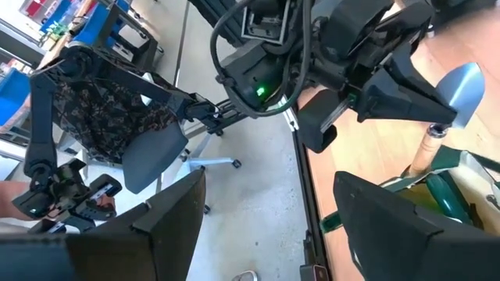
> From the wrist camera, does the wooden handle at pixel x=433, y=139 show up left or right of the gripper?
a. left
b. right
b. right
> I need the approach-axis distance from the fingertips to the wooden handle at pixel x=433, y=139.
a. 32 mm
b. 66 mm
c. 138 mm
c. 138 mm
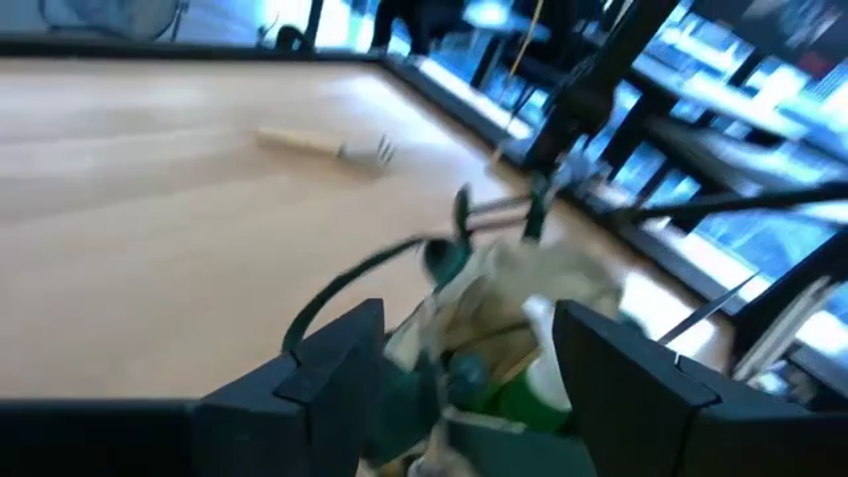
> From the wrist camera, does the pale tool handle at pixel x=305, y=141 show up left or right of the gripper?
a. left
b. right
a. left
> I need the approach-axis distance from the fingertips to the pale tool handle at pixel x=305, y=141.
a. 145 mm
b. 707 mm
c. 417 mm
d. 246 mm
c. 417 mm
